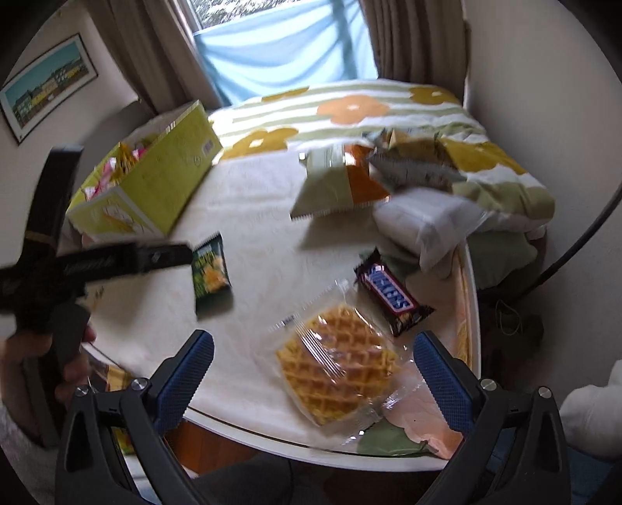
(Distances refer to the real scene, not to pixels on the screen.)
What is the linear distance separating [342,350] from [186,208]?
334 millimetres

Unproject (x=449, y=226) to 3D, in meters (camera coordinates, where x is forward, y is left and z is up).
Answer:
(0.162, -0.108, 0.030)

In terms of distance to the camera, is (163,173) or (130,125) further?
(130,125)

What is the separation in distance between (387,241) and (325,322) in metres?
0.108

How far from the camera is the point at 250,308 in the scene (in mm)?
230

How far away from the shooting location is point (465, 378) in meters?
0.066

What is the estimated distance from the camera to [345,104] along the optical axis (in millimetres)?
805

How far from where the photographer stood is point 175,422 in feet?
0.204

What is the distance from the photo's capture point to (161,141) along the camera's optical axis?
0.264 metres

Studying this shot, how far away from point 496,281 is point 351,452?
0.584 meters

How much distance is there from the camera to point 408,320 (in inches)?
6.85

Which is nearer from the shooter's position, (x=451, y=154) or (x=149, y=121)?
(x=451, y=154)

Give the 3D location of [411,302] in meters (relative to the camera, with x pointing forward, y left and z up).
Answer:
(0.179, -0.081, -0.030)

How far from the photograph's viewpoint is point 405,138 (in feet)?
0.709

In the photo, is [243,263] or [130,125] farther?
[130,125]

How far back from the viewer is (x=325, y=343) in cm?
16.9

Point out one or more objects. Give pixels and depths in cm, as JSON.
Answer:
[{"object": "flowered quilt", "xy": [350, 109], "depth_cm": 77.8}, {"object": "box", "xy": [156, 183], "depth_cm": 27.6}, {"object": "wrapped waffle", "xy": [336, 363], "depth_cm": 15.8}, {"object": "white pillow", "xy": [428, 222], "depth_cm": 16.6}]

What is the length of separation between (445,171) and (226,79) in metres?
1.715
